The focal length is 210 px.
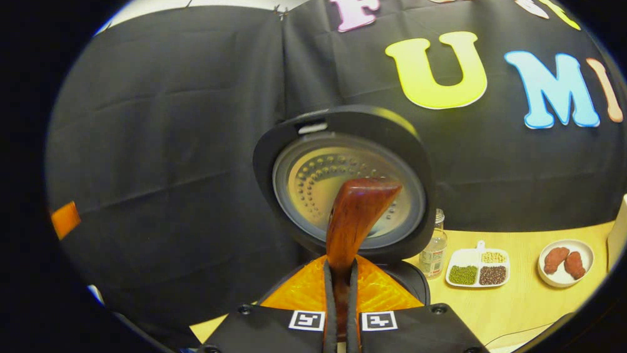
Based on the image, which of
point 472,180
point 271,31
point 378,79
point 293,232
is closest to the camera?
point 293,232

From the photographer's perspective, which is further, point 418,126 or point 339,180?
point 418,126

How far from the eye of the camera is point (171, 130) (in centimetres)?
65.2

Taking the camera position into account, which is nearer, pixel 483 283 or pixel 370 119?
pixel 370 119

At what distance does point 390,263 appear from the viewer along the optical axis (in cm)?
26.2

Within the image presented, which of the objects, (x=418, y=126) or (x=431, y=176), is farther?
(x=418, y=126)

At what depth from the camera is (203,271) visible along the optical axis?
655 millimetres

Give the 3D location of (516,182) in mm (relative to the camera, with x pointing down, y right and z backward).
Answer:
(31, 662, -414)

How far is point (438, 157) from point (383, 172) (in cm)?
50.7

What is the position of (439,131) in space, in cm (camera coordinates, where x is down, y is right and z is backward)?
(-16.6, 40.4, -55.1)

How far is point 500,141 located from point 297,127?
2.145 feet

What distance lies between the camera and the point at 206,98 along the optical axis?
75.2 cm

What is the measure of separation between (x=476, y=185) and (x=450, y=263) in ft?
1.073

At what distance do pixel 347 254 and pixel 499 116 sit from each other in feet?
2.271

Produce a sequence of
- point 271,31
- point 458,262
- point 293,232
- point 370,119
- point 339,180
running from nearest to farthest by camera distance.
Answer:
point 370,119 < point 339,180 < point 293,232 < point 458,262 < point 271,31

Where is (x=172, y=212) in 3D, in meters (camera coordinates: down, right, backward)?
(0.156, -0.550, -0.629)

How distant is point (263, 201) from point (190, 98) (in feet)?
2.040

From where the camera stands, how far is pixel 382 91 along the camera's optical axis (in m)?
0.642

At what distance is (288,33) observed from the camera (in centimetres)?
84.8

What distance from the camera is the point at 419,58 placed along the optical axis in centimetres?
52.0

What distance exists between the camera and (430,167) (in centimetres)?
16.8

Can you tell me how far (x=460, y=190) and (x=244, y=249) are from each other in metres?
0.878

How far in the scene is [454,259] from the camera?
0.382 metres
